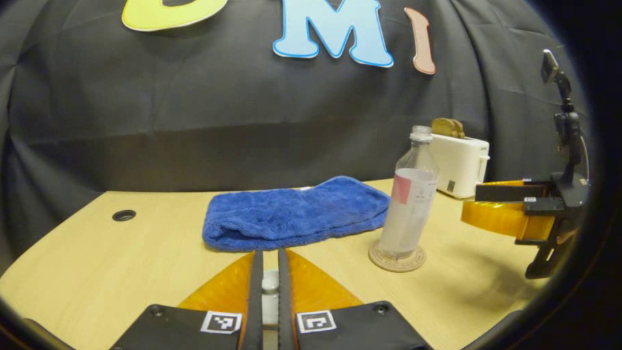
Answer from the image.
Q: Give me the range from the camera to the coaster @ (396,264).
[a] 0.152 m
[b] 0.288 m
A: [b]
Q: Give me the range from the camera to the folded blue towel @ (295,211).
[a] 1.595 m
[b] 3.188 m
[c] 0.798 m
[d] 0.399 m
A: [d]
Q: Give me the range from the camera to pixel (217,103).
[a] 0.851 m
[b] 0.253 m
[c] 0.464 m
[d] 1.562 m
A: [c]
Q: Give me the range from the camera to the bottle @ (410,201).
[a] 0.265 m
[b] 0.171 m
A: [a]
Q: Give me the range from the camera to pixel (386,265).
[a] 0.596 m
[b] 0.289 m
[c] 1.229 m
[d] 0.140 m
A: [b]
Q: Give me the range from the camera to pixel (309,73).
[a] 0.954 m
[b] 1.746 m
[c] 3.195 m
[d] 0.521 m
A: [d]
